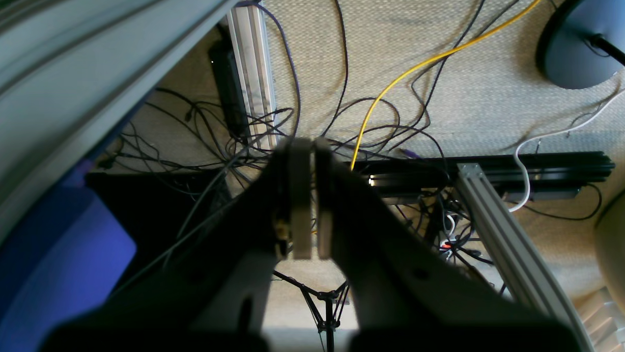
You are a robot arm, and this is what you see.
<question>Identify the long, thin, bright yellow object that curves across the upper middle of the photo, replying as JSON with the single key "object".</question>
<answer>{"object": "cable"}</answer>
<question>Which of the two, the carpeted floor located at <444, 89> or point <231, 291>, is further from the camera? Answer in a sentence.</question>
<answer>Between point <231, 291> and the carpeted floor located at <444, 89>, the one that lies farther from the camera is the carpeted floor located at <444, 89>.</answer>
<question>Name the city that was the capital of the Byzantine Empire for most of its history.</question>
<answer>Constantinople</answer>
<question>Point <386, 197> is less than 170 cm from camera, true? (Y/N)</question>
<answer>Y.</answer>
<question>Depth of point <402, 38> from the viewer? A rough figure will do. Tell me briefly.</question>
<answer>The z-distance from the camera to point <402, 38> is 59 cm.</answer>
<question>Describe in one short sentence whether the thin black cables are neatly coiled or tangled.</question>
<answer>The thin black cables are tangled.</answer>
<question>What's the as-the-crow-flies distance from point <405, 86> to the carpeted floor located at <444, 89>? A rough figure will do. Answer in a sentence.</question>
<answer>The Euclidean distance from point <405, 86> to the carpeted floor located at <444, 89> measures 9 cm.</answer>
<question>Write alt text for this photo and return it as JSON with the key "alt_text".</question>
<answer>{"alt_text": "View from a gripper camera of messy cables, metal bars and black equipment on a beige carpet-like surface, with blurred dark gripper fingers in the foreground."}</answer>
